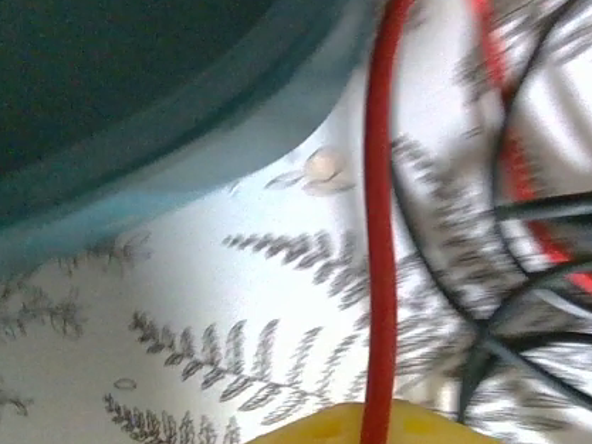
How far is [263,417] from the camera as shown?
124 millimetres

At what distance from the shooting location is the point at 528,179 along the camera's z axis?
4.52 inches

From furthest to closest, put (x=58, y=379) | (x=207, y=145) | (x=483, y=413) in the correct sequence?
(x=58, y=379), (x=483, y=413), (x=207, y=145)

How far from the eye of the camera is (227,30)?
128mm

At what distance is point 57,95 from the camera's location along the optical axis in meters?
0.137

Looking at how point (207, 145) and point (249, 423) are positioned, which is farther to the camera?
point (249, 423)

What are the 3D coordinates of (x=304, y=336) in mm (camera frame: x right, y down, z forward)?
(2, 26, 123)

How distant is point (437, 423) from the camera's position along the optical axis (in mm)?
79

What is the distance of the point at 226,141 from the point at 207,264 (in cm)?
6.4

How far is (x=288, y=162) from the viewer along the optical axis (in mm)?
127

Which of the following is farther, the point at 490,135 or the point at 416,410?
the point at 490,135

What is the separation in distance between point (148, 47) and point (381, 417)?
0.100 metres

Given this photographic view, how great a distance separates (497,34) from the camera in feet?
0.390

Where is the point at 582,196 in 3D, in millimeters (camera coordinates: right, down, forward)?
(60, -5, 109)

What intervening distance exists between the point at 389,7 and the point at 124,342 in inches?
3.72

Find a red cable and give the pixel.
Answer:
(379, 243)

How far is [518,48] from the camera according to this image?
0.118 m

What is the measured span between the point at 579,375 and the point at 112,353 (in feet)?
0.342
